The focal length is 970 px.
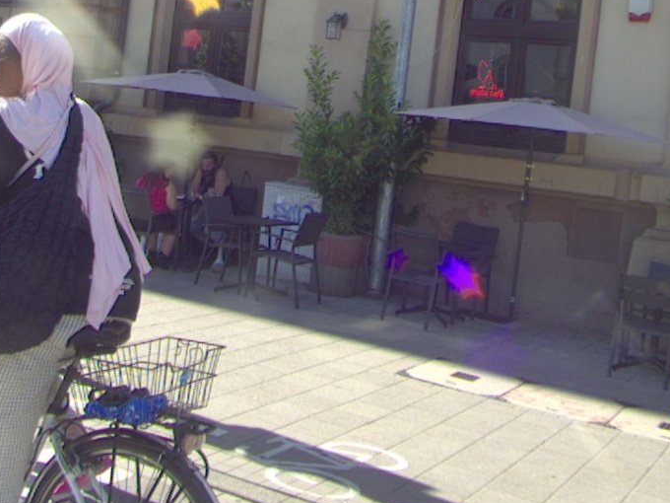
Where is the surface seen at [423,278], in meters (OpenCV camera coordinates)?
(0.82, 0.23, 9.22)

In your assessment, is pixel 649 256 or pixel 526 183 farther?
pixel 526 183

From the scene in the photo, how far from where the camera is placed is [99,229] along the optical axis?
105 inches

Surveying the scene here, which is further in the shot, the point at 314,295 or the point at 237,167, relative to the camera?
the point at 237,167

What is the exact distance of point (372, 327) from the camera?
8.81m

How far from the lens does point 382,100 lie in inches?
419

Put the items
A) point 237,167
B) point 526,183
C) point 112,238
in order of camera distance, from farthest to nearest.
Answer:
point 237,167
point 526,183
point 112,238

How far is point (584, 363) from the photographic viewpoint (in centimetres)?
848

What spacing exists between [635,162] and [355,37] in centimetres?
337

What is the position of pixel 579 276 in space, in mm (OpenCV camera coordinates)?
(2451, 232, 9963)

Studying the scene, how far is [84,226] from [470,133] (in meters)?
8.46

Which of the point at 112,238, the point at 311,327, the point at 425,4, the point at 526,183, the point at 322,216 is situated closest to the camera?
the point at 112,238

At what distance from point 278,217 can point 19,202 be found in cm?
820

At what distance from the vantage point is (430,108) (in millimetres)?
10653

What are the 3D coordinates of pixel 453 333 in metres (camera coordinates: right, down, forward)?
(1.09, 0.72, 9.12)

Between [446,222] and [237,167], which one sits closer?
[446,222]

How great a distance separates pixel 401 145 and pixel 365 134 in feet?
1.44

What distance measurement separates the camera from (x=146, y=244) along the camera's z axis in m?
2.84

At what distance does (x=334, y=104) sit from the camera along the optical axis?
11105mm

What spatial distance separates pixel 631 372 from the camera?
8.33 meters

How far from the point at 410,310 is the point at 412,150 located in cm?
165

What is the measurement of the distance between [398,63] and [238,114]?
2.62m

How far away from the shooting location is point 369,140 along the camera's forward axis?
9995 millimetres
